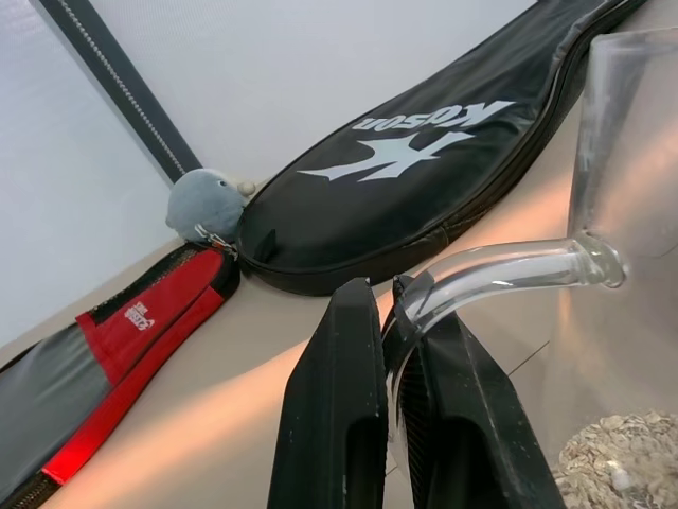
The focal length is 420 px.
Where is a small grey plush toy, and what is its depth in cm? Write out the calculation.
Position in the image: (204, 205)
Edges: (197, 243), (219, 172)
Apparent size = √((219 − 197)² + (243 − 172)²) = 74 px
Real size ≈ 6.6 cm
Distance = focal length × real size ÷ apparent size = 420 × 6.6 ÷ 74 = 37.5 cm
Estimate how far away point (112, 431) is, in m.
0.255
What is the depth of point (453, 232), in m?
0.256
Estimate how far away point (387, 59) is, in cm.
71.5
